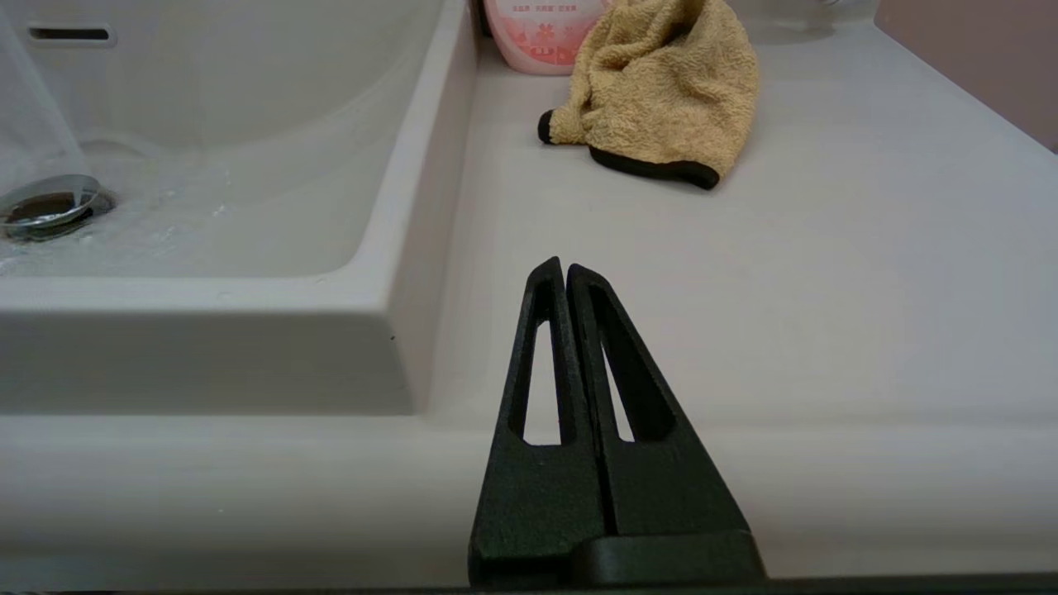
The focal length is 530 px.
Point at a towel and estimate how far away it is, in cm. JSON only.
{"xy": [659, 108], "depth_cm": 32.0}
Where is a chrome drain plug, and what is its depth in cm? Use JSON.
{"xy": [50, 207], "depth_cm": 37.7}
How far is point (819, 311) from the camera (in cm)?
23.9
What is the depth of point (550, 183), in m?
0.31
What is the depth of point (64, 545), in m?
0.18
